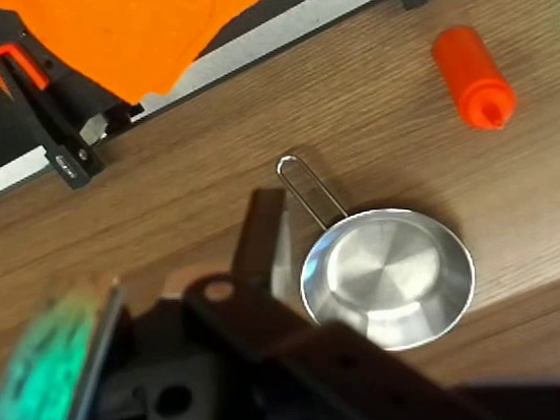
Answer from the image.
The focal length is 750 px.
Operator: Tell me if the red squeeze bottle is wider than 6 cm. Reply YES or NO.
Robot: NO
